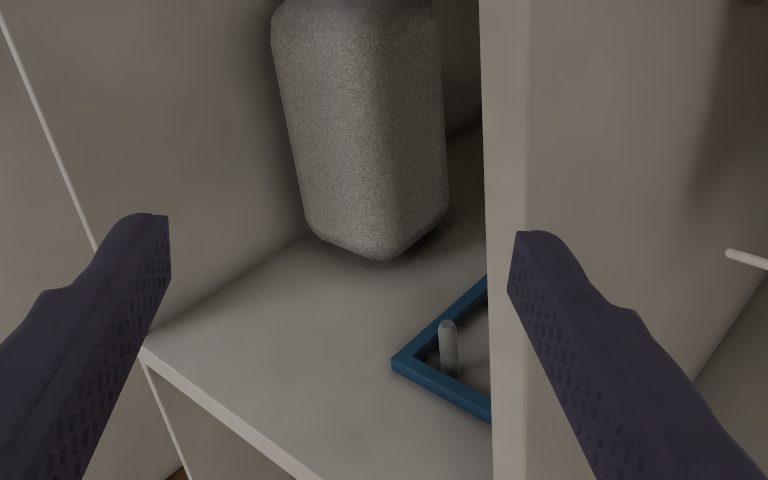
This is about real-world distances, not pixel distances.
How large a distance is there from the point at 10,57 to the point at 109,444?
2.829 ft

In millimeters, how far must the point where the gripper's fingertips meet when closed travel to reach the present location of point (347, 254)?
620

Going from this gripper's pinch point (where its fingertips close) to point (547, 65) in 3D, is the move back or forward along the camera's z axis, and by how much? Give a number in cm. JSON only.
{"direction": "forward", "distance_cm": 7.2}

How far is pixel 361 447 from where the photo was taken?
1.846 ft

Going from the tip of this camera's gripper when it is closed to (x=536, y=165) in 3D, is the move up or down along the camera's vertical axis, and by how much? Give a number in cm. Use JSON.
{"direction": "up", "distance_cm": 3.1}

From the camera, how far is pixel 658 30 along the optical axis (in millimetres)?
302

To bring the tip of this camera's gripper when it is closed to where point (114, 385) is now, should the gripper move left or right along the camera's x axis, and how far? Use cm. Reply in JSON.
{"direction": "left", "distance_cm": 3.7}

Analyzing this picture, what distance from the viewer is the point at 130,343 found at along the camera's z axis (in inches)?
5.10

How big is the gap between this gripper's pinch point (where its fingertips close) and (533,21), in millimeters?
109

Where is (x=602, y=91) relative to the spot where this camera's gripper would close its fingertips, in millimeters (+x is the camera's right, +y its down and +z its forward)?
(96, -62, 111)

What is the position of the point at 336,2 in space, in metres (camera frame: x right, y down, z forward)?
(-0.042, -0.212, 0.626)

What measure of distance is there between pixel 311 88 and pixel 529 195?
43.3 centimetres

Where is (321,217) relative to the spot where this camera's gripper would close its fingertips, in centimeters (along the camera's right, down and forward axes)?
(-5.7, -2.8, 58.3)

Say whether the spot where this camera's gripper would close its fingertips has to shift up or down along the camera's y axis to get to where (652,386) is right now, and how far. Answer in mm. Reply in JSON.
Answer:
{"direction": "down", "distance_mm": 20}

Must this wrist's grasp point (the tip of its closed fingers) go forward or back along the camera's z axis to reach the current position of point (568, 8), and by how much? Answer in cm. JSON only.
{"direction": "forward", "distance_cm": 7.1}

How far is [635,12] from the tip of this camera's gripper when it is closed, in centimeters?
18.2

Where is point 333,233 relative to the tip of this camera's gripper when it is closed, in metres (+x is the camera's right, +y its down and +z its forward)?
(-0.045, -0.010, 0.584)

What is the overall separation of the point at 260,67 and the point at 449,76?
0.327m

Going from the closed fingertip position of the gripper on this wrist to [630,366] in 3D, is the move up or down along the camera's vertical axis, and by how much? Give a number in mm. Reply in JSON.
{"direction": "down", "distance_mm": 17}

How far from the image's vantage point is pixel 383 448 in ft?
1.835
